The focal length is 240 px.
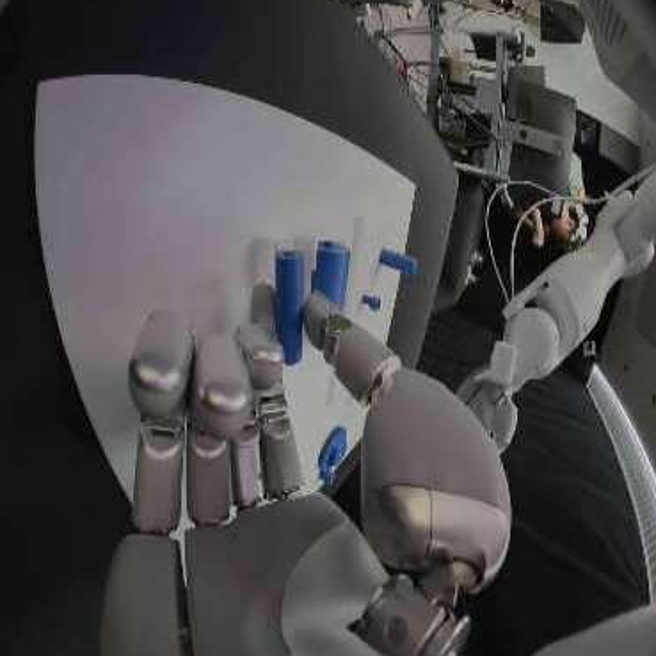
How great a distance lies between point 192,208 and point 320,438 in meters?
0.265

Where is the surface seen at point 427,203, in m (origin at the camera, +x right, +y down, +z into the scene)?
(0.181, -0.181, 0.399)

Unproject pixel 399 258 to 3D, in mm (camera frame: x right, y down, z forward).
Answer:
(78, -61, 256)

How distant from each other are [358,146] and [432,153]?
0.245 m

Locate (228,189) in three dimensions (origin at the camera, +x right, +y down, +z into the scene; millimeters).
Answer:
(-52, -61, 114)

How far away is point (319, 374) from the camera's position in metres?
0.245

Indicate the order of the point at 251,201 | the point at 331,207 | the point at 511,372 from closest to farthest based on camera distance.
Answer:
1. the point at 251,201
2. the point at 331,207
3. the point at 511,372

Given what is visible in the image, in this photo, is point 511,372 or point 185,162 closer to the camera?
point 185,162

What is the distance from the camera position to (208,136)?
9.6 centimetres

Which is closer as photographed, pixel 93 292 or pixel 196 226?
pixel 93 292

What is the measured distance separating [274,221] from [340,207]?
0.072m

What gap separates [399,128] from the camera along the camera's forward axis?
24.7 cm

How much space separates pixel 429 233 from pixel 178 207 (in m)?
0.467

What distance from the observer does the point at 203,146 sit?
0.096 meters

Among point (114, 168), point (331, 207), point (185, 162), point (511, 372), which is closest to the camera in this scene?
point (114, 168)

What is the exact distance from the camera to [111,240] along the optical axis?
74 millimetres

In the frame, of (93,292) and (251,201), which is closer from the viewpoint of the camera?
(93,292)

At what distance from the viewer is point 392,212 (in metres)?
0.279

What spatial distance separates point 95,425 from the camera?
0.080 meters

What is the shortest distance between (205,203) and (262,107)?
0.057 metres

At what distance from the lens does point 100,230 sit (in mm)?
69

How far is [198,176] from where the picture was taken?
99mm

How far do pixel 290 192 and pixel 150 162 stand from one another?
8.9cm
